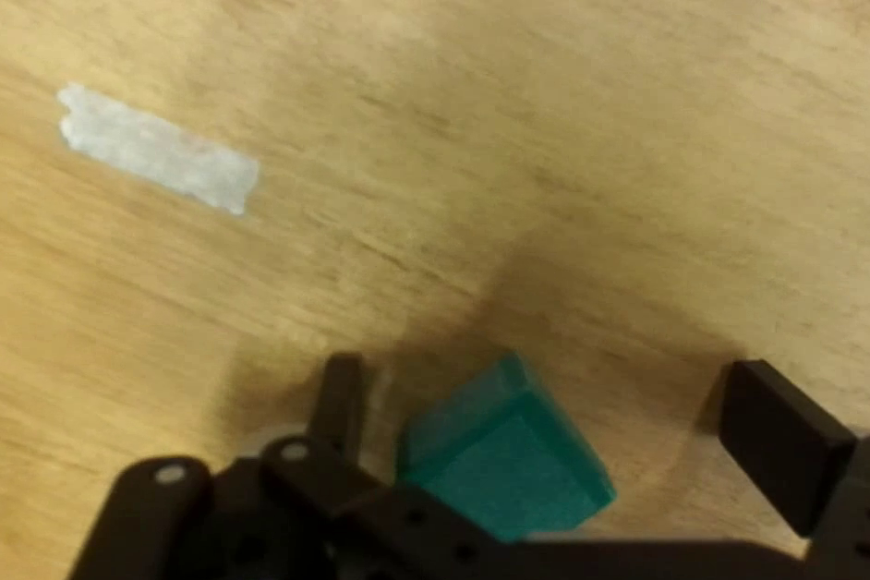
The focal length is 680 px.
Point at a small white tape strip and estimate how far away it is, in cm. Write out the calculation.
Pixel: (119, 135)
Opposite edges: (68, 114), (250, 189)
Size in the image = √((250 - 68)² + (189 - 114)²) = 197 px
Actual size ≈ 3.9 cm
Depth = focal length · actual size / size in the image = 680 · 3.9 / 197 = 13.5 cm
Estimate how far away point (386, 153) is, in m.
0.142
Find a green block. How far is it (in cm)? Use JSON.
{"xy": [497, 453], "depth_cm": 13.6}
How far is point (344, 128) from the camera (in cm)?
14.0
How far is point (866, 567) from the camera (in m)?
0.083
